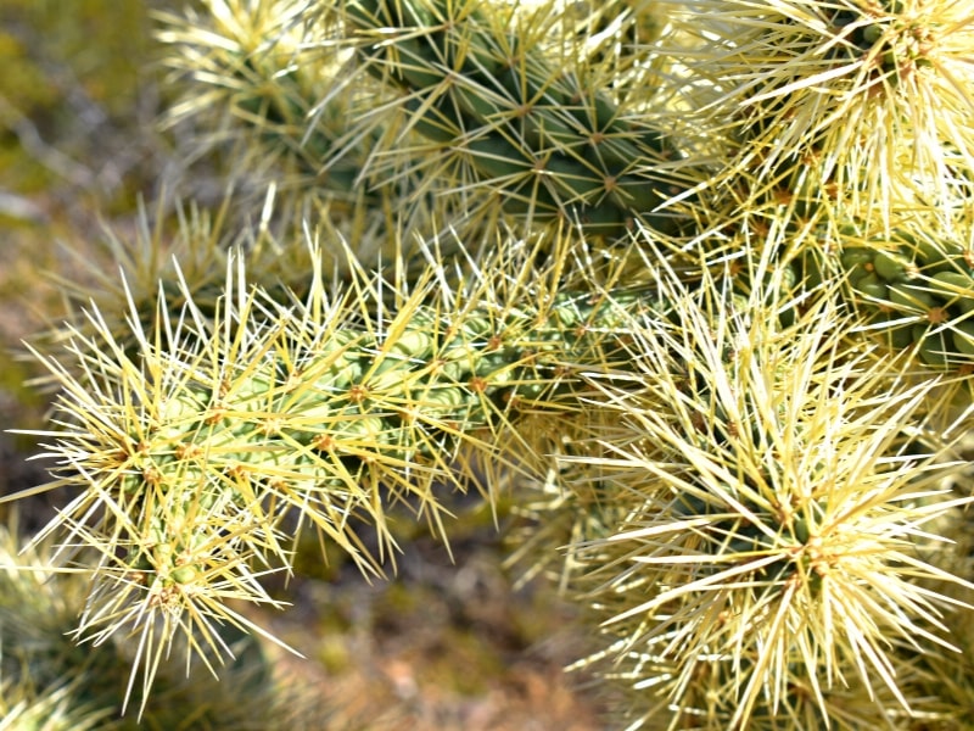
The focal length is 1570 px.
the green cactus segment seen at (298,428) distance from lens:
13.5 inches
